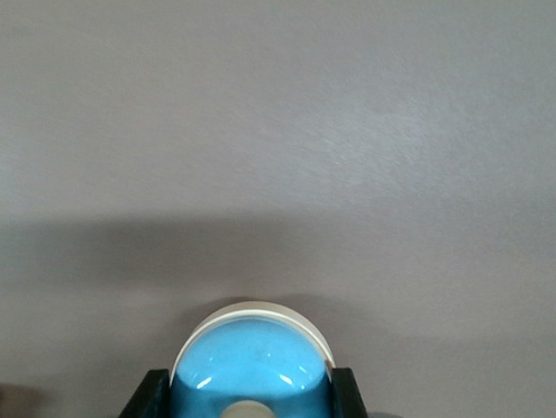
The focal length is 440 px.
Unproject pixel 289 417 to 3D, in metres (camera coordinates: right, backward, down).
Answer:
(0.003, -0.127, 0.062)

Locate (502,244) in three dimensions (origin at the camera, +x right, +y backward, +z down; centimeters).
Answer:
(10.0, -19.2, 1.6)

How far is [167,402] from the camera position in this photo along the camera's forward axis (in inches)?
5.79

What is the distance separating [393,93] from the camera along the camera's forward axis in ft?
0.620

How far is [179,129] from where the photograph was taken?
0.617 ft

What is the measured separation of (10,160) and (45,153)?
15 millimetres

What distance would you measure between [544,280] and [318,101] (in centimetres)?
12.9

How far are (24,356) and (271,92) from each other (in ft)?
0.525

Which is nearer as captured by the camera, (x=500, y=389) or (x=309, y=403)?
(x=309, y=403)

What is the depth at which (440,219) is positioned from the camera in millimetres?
191

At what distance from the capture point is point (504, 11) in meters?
0.189

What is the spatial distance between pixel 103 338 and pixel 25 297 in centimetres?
3.9

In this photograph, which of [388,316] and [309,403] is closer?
[309,403]

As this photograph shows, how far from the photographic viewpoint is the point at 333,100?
7.42 inches

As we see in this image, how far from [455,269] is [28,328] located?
192 mm

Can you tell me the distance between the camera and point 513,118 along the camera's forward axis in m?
0.190

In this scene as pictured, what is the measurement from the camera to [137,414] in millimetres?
121

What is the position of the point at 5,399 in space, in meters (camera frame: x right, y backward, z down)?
(-0.123, -0.190, 0.086)

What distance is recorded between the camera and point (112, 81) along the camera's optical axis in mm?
187

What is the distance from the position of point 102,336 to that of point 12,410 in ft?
0.178
